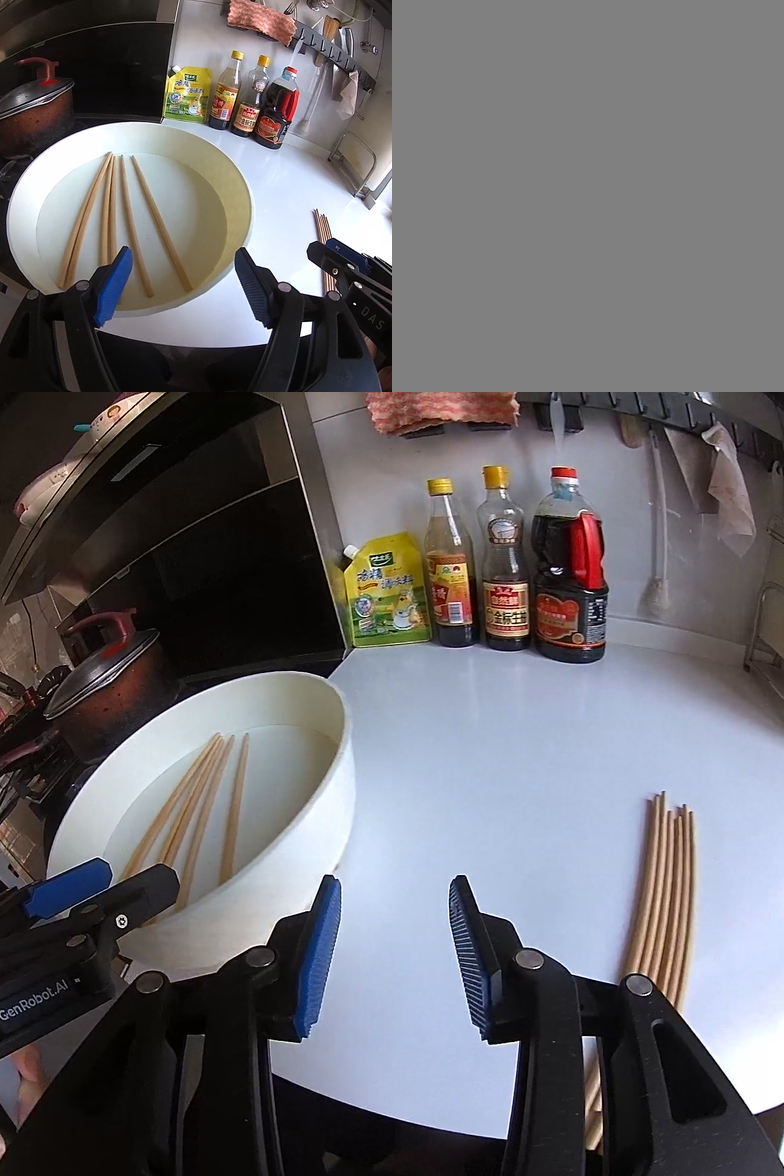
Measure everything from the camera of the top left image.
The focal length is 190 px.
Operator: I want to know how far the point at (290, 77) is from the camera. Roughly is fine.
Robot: The point at (290, 77) sits about 392 mm away.
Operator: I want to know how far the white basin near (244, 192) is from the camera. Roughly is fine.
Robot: The white basin near (244, 192) sits about 217 mm away.
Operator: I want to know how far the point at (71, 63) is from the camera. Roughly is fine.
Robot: The point at (71, 63) sits about 345 mm away.
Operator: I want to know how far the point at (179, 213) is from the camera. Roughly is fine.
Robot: The point at (179, 213) sits about 241 mm away.
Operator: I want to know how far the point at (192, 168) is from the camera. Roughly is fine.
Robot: The point at (192, 168) sits about 312 mm away.
